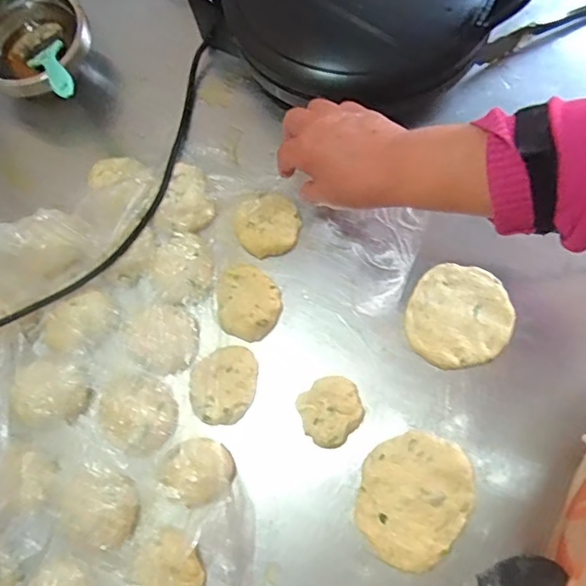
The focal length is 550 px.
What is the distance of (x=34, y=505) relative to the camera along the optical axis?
0.499m

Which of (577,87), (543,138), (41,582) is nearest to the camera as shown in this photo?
(543,138)

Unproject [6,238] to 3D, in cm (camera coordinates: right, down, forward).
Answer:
(-24.9, -4.8, 48.2)

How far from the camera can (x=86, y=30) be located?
2.020 feet

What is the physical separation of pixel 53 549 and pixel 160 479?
4.36 inches

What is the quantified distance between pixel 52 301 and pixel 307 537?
1.088ft

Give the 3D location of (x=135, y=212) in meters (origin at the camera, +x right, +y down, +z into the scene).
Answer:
(-0.158, -0.080, 0.554)

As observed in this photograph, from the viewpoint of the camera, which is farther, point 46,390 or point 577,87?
point 577,87

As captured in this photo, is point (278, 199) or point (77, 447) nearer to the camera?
point (77, 447)

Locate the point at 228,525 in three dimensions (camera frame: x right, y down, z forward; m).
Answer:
(-0.056, 0.199, 0.474)

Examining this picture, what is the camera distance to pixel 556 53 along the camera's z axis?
59.8 cm

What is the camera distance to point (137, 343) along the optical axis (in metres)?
0.522

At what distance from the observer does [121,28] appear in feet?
2.164

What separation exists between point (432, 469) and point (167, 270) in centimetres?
31.2

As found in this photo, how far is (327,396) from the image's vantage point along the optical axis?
51.4 centimetres

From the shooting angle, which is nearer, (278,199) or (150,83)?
(278,199)

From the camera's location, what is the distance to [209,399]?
517 millimetres

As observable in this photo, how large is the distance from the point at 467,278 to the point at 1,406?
17.71 inches

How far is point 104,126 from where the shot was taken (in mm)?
645

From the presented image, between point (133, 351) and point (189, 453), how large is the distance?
0.108m

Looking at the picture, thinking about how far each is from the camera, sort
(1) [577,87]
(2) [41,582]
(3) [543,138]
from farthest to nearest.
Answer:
(1) [577,87], (2) [41,582], (3) [543,138]

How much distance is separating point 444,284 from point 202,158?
0.288 metres

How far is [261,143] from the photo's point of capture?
59.9 cm
